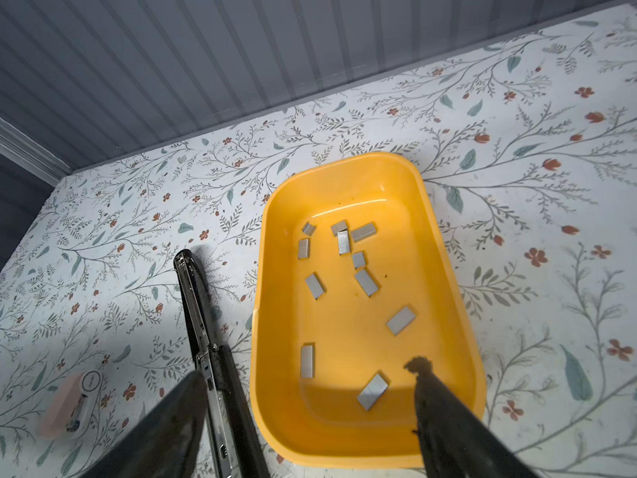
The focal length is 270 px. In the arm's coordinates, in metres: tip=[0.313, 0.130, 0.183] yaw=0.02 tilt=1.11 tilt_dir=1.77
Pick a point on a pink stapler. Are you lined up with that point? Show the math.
Pink stapler: pixel (71, 407)
Going straight down, the gripper lands at: (373, 414)
Error right in the picture ≈ -0.339 m
Error up in the picture ≈ 0.012 m
Picture right, in the arm's axes = (cos(yaw), sin(yaw)) = (cos(0.02), sin(0.02)) = (1.000, 0.020)
Picture up, in the arm's axes = (-sin(yaw), cos(yaw)) = (-0.020, 1.000)
Move = error right · picture right + error up · picture up = -0.339 · (1.000, 0.020) + 0.012 · (-0.020, 1.000) = (-0.339, 0.005) m
New position = tip + move = (0.313, 0.130) + (-0.339, 0.005) = (-0.026, 0.135) m
Length of the move = √((-0.339)² + 0.005²) = 0.339 m
Lined up (within 0.02 m)? 0.339 ≥ 0.02, so no
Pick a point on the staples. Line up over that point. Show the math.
Staples: pixel (366, 282)
Going straight down, the gripper lands at: (373, 414)
Error right in the picture ≈ 0.008 m (measured parallel to the ground, though from here the point appears left of the landing spot)
Error up in the picture ≈ 0.109 m
Picture right, in the arm's axes = (cos(yaw), sin(yaw)) = (cos(0.02), sin(0.02)) = (1.000, 0.020)
Picture up, in the arm's axes = (-sin(yaw), cos(yaw)) = (-0.020, 1.000)
Move = error right · picture right + error up · picture up = 0.008 · (1.000, 0.020) + 0.109 · (-0.020, 1.000) = (0.006, 0.109) m
New position = tip + move = (0.313, 0.130) + (0.006, 0.109) = (0.319, 0.239) m
Length of the move = √(0.006² + 0.109²) = 0.109 m
Lined up to begin with (within 0.02 m)? 0.109 ≥ 0.02, so no
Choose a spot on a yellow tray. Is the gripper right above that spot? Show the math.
Yellow tray: pixel (269, 248)
Going straight down, the gripper lands at: (373, 414)
Error right in the picture ≈ -0.080 m
Error up in the picture ≈ 0.135 m
Picture right, in the arm's axes = (cos(yaw), sin(yaw)) = (cos(0.02), sin(0.02)) = (1.000, 0.020)
Picture up, in the arm's axes = (-sin(yaw), cos(yaw)) = (-0.020, 1.000)
Move = error right · picture right + error up · picture up = -0.080 · (1.000, 0.020) + 0.135 · (-0.020, 1.000) = (-0.083, 0.133) m
New position = tip + move = (0.313, 0.130) + (-0.083, 0.133) = (0.230, 0.263) m
Length of the move = √((-0.083)² + 0.133²) = 0.157 m
Lined up (within 0.02 m)? 0.157 ≥ 0.02, so no
